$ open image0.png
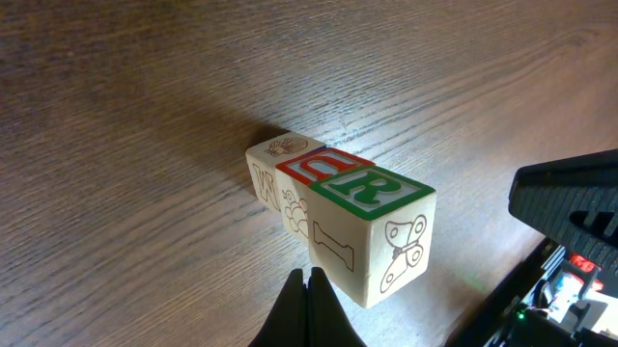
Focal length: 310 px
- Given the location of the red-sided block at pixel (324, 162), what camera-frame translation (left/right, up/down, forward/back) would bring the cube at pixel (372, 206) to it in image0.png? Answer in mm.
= 12 to the left, 14 up, 33 forward
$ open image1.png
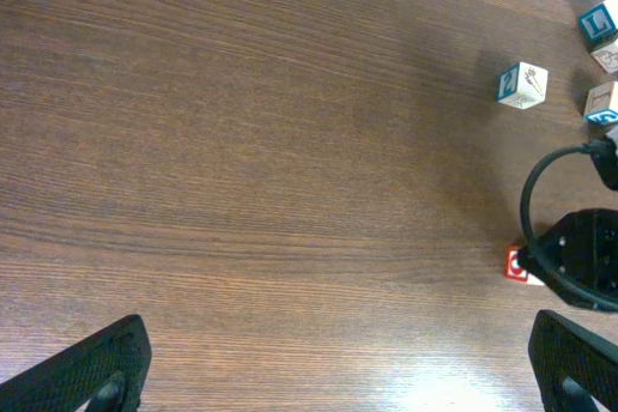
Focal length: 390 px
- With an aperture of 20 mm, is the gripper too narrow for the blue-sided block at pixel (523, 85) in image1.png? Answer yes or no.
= Yes
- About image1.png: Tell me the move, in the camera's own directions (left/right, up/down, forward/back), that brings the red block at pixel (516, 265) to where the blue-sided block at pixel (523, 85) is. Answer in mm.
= 2 to the right, 162 up, 7 back
